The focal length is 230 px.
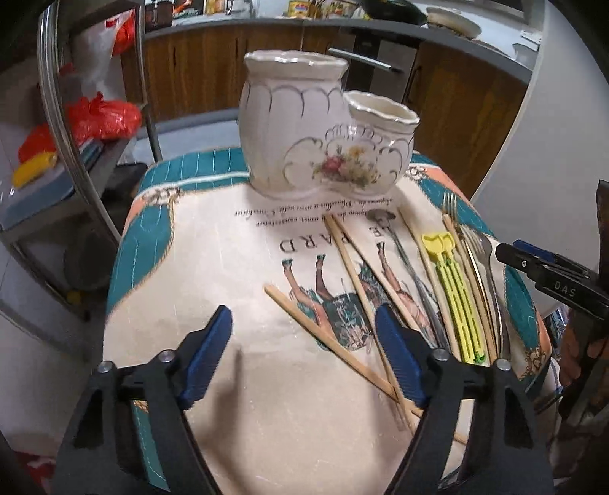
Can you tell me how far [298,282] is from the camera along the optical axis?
16.9cm

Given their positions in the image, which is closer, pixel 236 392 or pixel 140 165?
pixel 236 392

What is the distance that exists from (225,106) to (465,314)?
1714 millimetres

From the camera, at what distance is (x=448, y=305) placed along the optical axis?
166mm

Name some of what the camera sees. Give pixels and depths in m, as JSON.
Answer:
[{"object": "printed tablecloth", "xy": [213, 267], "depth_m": 0.168}, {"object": "wooden chopsticks", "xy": [350, 267], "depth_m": 0.181}, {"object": "slim silver spoon", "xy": [381, 217], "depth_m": 0.225}, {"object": "ceramic holder", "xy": [305, 126], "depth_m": 0.157}]

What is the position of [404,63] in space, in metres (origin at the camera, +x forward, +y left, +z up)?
(0.535, -0.343, 0.616)

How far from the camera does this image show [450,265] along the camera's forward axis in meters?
0.190

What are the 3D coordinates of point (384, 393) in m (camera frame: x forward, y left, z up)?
(0.123, -0.054, -0.092)

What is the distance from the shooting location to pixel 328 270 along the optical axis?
0.178 metres

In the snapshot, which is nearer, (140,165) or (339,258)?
(339,258)

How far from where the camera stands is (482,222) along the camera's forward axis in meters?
0.253

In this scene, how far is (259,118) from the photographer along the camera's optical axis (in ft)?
0.511

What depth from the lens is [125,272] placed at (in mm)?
150

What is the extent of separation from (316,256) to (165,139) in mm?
1607

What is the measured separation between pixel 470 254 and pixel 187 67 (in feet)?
5.463

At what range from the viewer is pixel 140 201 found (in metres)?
0.200

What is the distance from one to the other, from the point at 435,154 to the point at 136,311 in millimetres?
758

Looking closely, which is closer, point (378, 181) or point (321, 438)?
point (321, 438)
